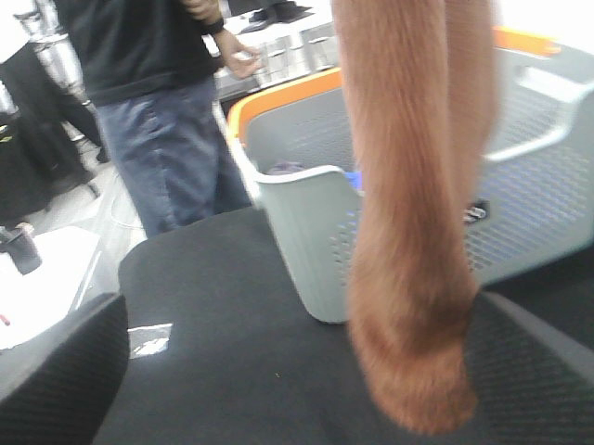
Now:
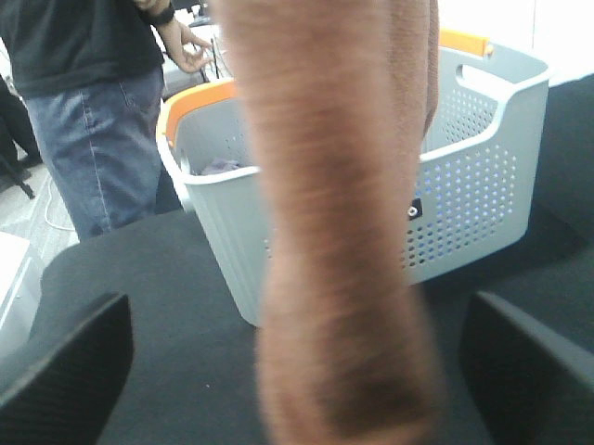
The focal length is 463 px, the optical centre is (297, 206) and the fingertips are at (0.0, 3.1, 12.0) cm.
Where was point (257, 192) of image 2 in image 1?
[325, 191]
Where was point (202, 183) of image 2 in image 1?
[274, 181]
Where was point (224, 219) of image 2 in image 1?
[294, 216]
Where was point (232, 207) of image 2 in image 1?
[302, 205]
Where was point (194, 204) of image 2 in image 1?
[266, 201]
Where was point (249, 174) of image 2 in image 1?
[319, 174]
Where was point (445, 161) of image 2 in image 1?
[510, 162]
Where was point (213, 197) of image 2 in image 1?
[284, 195]
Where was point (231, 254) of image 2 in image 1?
[300, 250]
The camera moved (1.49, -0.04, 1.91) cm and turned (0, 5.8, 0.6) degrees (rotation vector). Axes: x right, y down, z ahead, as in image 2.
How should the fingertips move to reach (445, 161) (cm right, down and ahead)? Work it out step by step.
Match in image 1: (510, 162)
Lens distortion: small, but the shift is too small to rely on once the turn is undone
Depth ≈ 33.9 cm
Right of the camera = (x − centre x) × depth / focal length = (445 − 297) × 33.9 / 463 = 10.8 cm
Down from the camera = (y − centre y) × depth / focal length = (161 − 206) × 33.9 / 463 = -3.3 cm
Offset = (right, down, depth) − fingertips = (10.8, -3.3, 33.9) − (0.0, 3.1, 12.0) = (10.8, -6.4, 21.9) cm
Would closing now pinch that exact spot? no
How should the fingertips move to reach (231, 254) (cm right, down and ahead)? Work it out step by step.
Match in image 1: (300, 250)
Lens distortion: small
Corrected for the turn = (300, 250) rotated by (0, -5.8, -0.6) degrees = (253, 250)
Disparity in x = 253 − 231 = 22 px
Pixels from centre = 253 − 297 = -44 px
Depth = (focal length × move right − pixels from centre × move ahead) / disparity = (463 × 1.49 − (-44) × 1.91) / 22 = (689.87 − (-84.04)) / 22 = 773.91 / 22 = 35.2 cm
Right of the camera = (x − centre x) × depth / focal length = (231 − 297) × 35.2 / 463 = -5.0 cm
Down from the camera = (y − centre y) × depth / focal length = (254 − 206) × 35.2 / 463 = 3.6 cm
Offset = (right, down, depth) − fingertips = (-5.0, 3.6, 35.2) − (0.0, 3.1, 12.0) = (-5.0, 0.5, 23.2) cm
Would closing now pinch that exact spot? no
